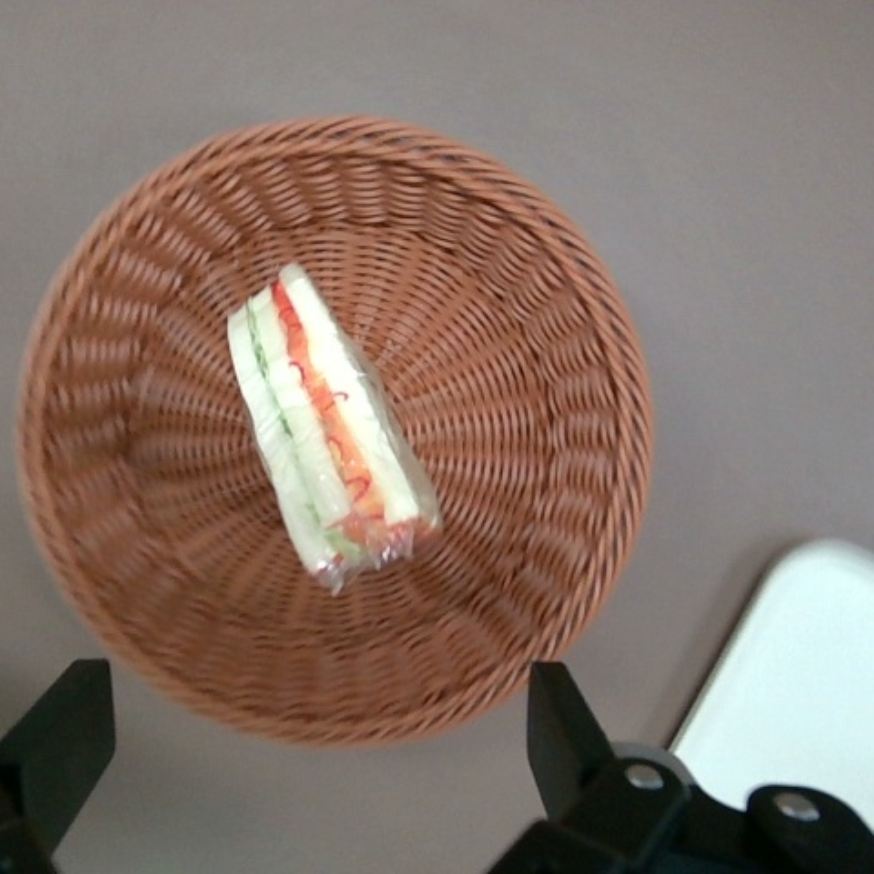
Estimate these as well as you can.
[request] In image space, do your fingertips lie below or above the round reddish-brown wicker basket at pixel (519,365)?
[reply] below
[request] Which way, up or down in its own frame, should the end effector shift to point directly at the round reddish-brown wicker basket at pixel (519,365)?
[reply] up
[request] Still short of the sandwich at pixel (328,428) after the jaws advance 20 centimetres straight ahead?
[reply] no
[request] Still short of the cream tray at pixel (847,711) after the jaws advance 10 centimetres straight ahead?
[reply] yes
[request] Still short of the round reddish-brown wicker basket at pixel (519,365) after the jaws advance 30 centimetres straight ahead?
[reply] no
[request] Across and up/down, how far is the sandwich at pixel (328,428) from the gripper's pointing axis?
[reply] left 0.7 centimetres; up 4.0 centimetres
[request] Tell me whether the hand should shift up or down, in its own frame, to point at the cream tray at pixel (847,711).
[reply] down
